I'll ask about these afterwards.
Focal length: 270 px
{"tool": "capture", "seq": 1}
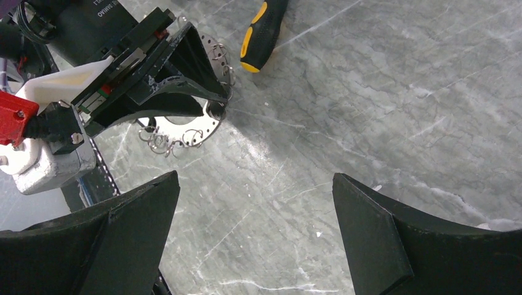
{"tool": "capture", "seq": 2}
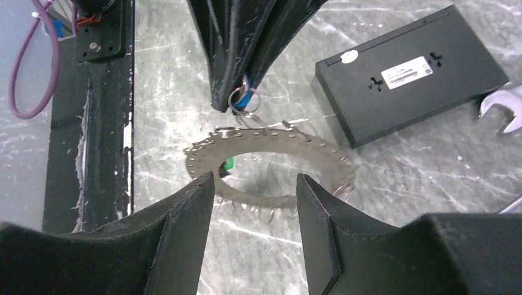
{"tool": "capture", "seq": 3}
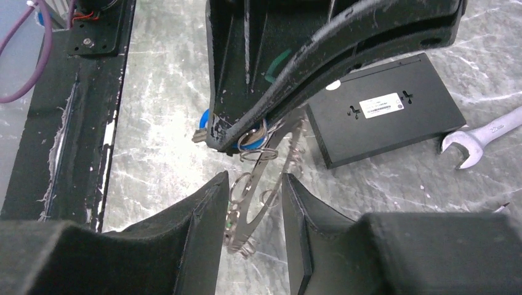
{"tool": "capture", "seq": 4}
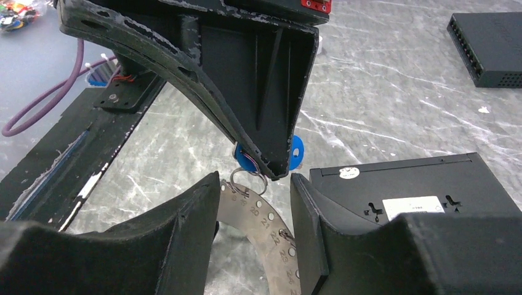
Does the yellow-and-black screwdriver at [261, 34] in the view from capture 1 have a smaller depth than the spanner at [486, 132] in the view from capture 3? yes
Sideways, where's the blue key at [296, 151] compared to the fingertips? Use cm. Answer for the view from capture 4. right by 2.5 centimeters
